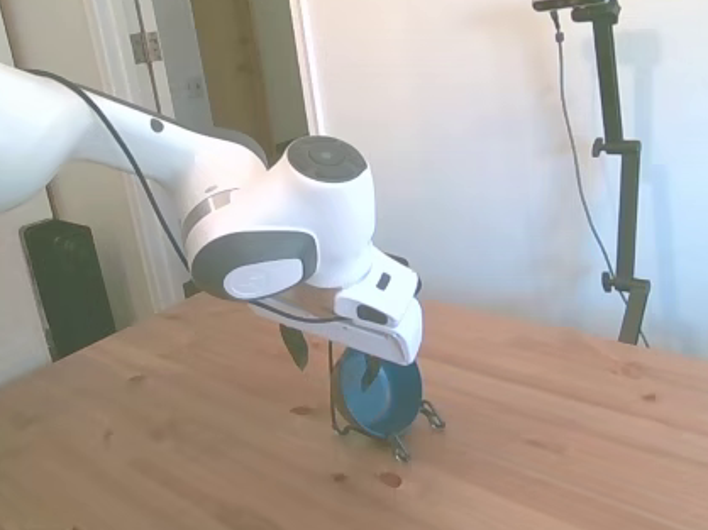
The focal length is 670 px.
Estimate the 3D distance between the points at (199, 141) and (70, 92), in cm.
13.9
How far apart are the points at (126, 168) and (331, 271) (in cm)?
20.9
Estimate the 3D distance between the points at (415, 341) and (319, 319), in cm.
10.6
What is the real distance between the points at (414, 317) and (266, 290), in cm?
17.0
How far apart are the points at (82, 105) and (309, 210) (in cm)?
19.7
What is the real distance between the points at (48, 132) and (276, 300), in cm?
33.7
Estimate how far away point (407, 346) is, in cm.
67.7
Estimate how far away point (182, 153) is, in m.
0.625
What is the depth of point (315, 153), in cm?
57.7
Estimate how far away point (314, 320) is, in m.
0.723
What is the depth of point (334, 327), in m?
0.716
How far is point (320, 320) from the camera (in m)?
0.718
